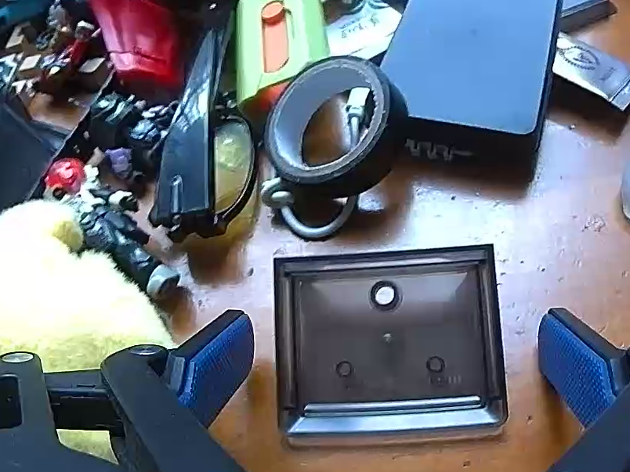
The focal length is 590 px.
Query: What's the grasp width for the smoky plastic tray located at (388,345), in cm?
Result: 6.2 cm.
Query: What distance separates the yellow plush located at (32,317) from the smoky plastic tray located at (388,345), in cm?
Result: 9.6 cm.
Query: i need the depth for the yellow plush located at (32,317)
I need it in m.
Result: 0.127 m.
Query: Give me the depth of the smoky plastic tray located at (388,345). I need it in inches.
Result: 6.1 in.
